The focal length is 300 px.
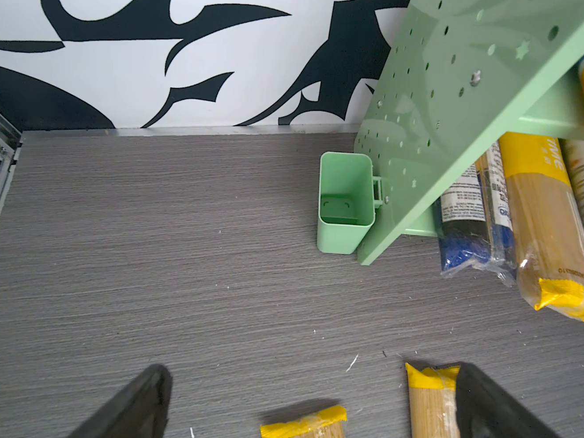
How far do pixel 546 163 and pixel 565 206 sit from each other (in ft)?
0.159

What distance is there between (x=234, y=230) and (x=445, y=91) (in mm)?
303

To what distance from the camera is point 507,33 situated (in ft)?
0.509

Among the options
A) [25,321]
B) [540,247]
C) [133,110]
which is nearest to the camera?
[540,247]

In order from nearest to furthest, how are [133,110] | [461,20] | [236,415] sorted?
[461,20]
[236,415]
[133,110]

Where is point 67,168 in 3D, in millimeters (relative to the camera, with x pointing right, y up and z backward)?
(-323, 69, -445)

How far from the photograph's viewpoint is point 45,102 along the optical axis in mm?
454

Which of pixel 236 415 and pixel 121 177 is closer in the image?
pixel 236 415

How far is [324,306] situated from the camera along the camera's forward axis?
385mm

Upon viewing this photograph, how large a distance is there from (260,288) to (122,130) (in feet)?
1.138

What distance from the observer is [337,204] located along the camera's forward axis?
0.438 meters

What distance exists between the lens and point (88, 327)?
14.28 inches

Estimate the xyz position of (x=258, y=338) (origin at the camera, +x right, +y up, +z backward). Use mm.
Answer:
(-39, -136, -366)

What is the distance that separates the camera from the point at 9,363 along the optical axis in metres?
0.345

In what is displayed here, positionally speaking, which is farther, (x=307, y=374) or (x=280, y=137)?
(x=280, y=137)

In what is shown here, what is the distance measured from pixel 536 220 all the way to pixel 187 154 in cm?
45.4

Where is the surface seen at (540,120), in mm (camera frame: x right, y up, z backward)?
(142, 53, -159)

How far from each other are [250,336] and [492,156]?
33.5cm

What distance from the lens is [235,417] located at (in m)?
0.332

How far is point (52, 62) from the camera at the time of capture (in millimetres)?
402

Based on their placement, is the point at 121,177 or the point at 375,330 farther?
the point at 121,177

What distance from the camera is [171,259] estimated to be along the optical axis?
401 millimetres

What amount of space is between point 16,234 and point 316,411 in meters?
0.431
